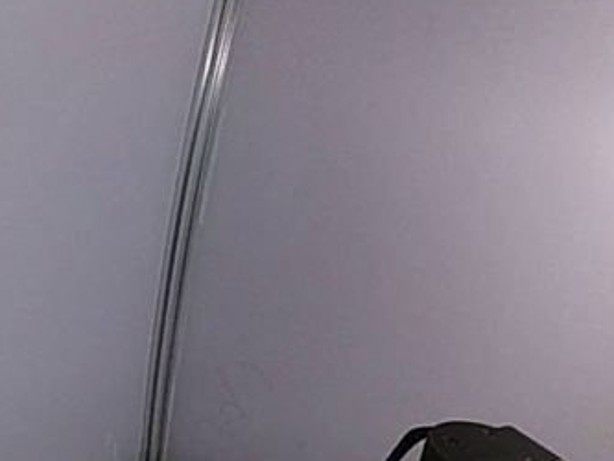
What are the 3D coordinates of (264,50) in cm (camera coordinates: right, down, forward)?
(-6.5, -27.0, 90.9)

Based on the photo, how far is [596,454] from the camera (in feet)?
2.453

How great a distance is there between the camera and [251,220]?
3.074 ft

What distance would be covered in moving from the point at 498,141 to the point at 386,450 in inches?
18.60

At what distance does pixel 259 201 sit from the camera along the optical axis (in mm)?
929

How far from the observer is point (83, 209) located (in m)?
0.779

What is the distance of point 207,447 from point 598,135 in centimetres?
78.1

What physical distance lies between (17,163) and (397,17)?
524 millimetres

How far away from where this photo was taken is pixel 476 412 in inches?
32.07

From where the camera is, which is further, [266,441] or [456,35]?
[266,441]

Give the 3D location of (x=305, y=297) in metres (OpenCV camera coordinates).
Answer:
(-0.003, 0.099, 0.909)

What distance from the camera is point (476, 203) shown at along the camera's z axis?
31.47 inches

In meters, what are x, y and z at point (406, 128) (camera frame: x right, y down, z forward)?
(0.133, -0.140, 0.831)

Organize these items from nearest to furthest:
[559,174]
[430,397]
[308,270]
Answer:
[559,174], [430,397], [308,270]

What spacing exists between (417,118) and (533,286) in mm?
272

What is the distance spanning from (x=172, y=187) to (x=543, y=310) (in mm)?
572

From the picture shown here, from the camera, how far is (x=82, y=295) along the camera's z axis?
810 millimetres

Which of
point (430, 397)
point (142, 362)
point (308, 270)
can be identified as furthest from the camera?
point (142, 362)

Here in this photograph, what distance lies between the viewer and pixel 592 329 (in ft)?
2.445

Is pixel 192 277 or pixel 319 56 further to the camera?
pixel 192 277

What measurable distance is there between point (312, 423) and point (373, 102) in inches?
19.03

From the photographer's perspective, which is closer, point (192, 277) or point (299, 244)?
point (299, 244)

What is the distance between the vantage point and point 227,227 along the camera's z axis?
3.129 feet
